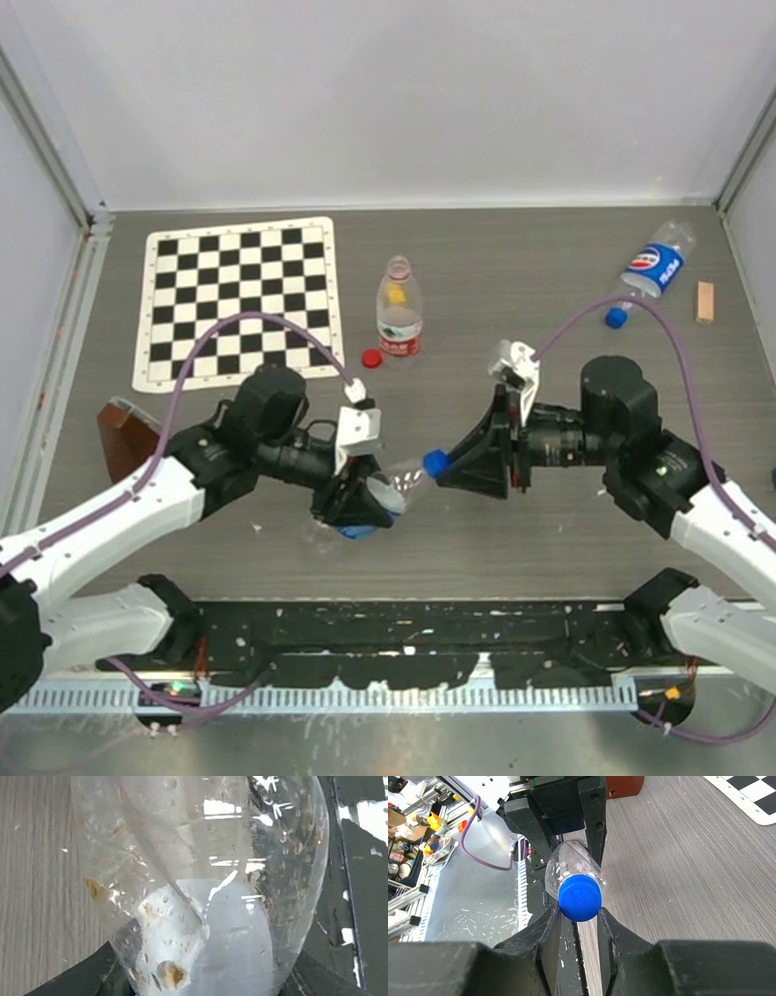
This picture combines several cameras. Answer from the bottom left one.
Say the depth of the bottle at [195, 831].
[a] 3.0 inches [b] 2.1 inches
a
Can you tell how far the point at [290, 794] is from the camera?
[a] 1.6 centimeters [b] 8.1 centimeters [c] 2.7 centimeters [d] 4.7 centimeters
b
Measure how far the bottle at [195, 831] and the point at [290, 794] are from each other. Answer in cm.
2.0 centimeters
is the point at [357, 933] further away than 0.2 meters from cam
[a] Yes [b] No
a
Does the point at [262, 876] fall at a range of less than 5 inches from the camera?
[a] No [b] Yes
b
